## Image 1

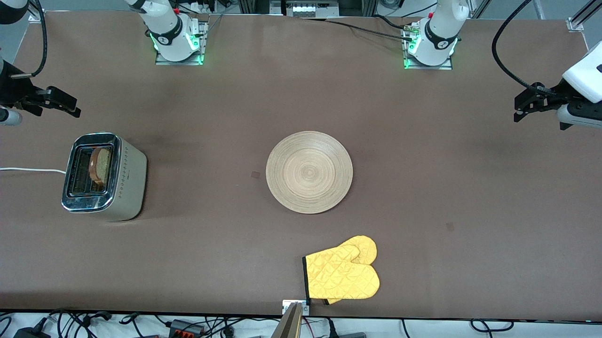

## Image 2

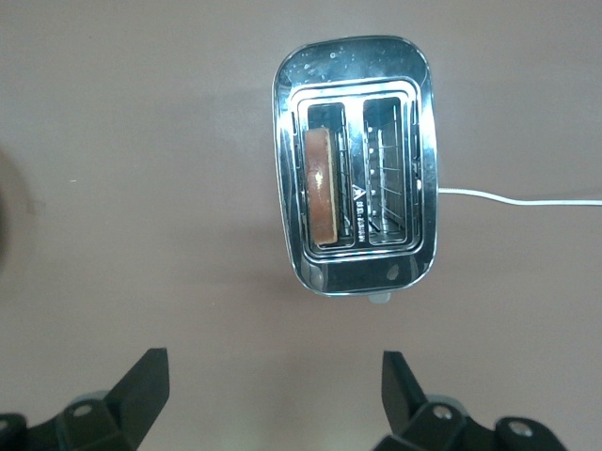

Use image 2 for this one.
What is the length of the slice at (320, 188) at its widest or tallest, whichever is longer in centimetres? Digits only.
10.0
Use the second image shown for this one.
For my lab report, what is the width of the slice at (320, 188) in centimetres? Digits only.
2.2
